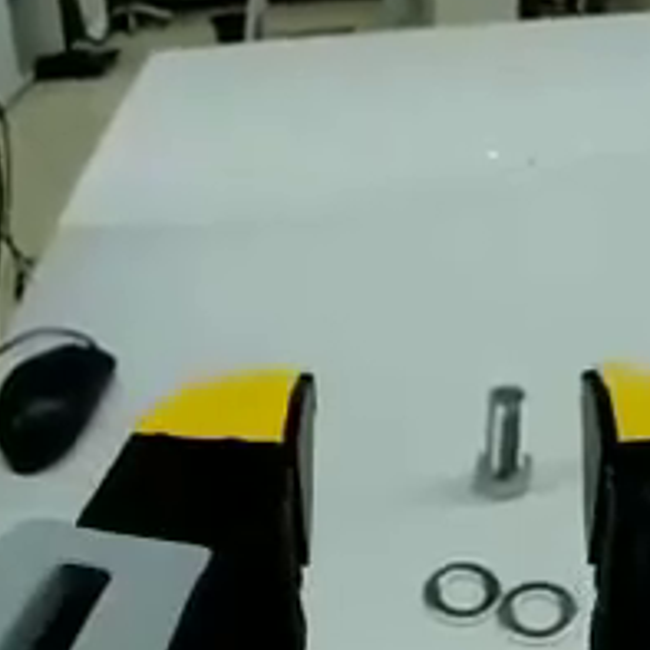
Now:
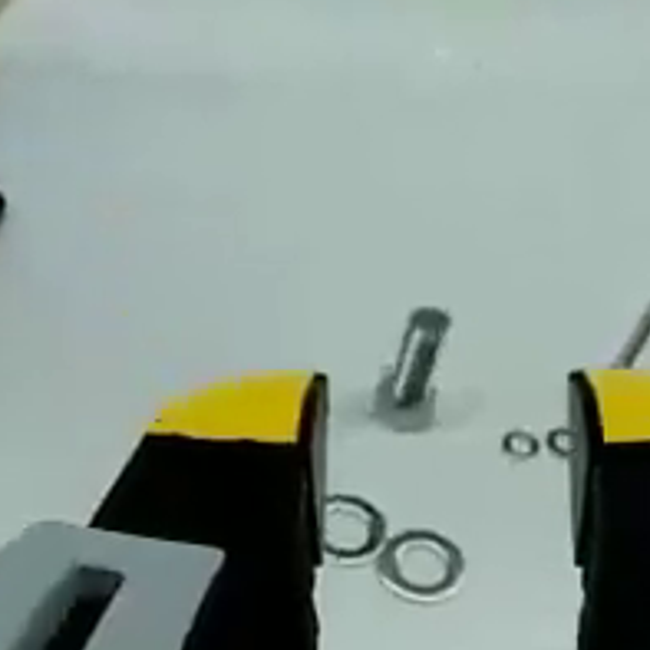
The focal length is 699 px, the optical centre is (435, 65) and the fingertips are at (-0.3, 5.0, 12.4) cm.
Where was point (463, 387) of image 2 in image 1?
[556, 458]
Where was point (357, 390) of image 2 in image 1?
[460, 472]
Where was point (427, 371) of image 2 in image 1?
[515, 442]
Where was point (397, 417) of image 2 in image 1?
[496, 488]
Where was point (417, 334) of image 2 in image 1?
[499, 411]
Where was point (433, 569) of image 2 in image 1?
[548, 614]
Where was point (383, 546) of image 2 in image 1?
[499, 601]
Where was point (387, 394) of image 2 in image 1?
[485, 470]
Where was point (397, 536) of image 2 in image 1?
[511, 590]
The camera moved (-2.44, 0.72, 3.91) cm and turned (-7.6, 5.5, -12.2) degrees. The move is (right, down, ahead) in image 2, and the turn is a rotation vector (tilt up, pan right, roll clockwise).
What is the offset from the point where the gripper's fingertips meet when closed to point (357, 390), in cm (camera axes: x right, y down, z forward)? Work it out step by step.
Same point in image 1: (460, 472)
Lens distortion: too large to triangulate
Estimated depth: about 32.7 cm
Right of the camera: about -4.0 cm
Down from the camera: about 16.6 cm
From the fingertips = (right, down, depth) - fingertips = (-4.0, 16.6, 32.7) - (-0.3, 5.0, 12.4) = (-3.7, 11.6, 20.3) cm
Would closing now pinch that exact spot? no
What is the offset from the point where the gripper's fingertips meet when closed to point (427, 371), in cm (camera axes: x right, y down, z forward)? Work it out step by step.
Same point in image 1: (515, 442)
Lens distortion: significant, but it mostly cancels in the depth
Without the rotation = (515, 442) rotated by (7.6, -5.5, 12.2) degrees = (378, 331)
Parallax in x = 378 - 427 = -49 px
Pixels from centre = 378 - 435 = -57 px
Depth = (focal length * move right - pixels from centre * move ahead) / parallax = (699 * (-2.44) - (-57) * 3.91) / (-49) = (-1705.56 - (-222.87)) / (-49) = -1482.69 / (-49) = 30.3 cm
Right of the camera: about -0.4 cm
Down from the camera: about 14.3 cm
From the fingertips = (right, down, depth) - fingertips = (-0.4, 14.3, 30.3) - (-0.3, 5.0, 12.4) = (-0.1, 9.3, 17.9) cm
Would closing now pinch that exact spot? no
